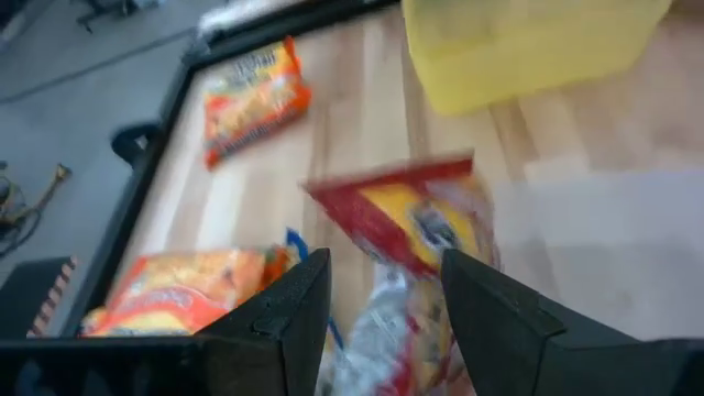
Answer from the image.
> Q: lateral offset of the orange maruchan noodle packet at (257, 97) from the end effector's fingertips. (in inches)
Left: 4.7 in.
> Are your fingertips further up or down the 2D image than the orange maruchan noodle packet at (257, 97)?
Down.
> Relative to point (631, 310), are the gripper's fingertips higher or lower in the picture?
Higher.
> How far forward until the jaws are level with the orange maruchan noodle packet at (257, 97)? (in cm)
31.9 cm.
